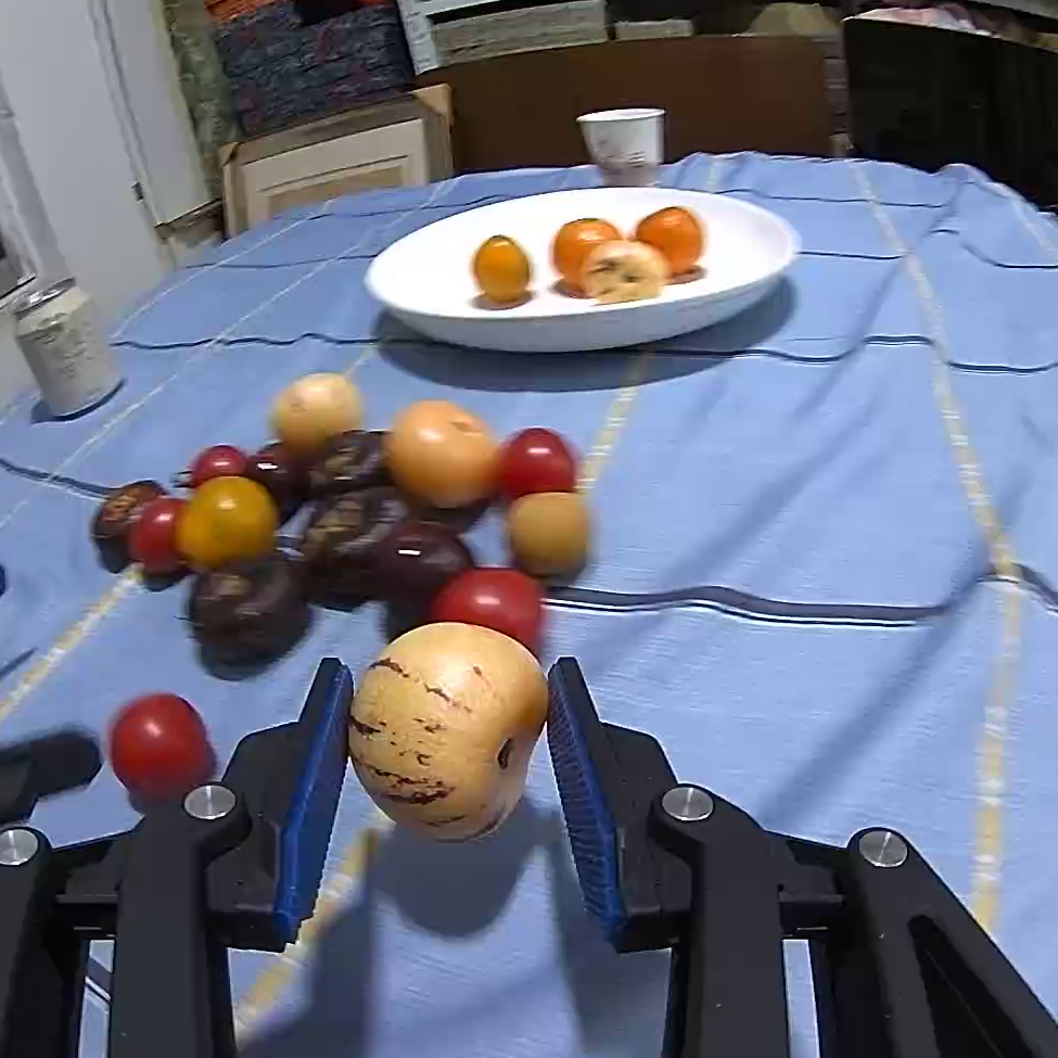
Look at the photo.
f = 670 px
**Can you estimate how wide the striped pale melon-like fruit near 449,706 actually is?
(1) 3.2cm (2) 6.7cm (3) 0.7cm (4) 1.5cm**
1

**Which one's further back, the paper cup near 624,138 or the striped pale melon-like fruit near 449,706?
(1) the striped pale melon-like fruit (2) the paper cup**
2

